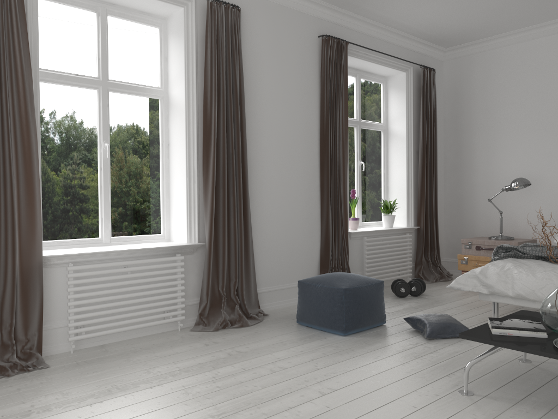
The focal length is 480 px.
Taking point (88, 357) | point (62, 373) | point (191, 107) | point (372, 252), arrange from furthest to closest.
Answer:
1. point (372, 252)
2. point (191, 107)
3. point (88, 357)
4. point (62, 373)

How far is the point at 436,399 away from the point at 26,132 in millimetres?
2864

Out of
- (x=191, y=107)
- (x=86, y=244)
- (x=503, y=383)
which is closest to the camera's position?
(x=503, y=383)

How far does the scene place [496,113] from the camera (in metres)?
6.04

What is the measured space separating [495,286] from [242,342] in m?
1.97

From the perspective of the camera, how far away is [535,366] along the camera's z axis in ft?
9.62

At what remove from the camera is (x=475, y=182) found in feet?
20.5

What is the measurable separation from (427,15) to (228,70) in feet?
8.39

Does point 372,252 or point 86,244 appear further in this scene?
point 372,252

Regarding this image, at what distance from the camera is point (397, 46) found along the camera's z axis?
5.87 meters

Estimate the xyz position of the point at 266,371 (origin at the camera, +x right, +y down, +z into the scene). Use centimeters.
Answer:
(-8, 97, 289)

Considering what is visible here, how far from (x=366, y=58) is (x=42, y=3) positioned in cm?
337

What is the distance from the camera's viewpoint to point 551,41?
18.2 feet

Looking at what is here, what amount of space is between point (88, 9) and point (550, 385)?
4.04m

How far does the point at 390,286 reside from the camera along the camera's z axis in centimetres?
568

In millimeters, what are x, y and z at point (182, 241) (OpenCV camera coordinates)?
(-811, 267, 4052)

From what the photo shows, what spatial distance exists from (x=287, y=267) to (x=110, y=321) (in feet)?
5.83

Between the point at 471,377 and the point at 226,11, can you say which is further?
the point at 226,11

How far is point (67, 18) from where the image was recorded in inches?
144

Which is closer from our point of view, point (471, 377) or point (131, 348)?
point (471, 377)

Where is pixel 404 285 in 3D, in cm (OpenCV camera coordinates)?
(130, 78, 501)

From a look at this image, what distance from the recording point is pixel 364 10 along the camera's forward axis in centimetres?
511

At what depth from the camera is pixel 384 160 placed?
247 inches
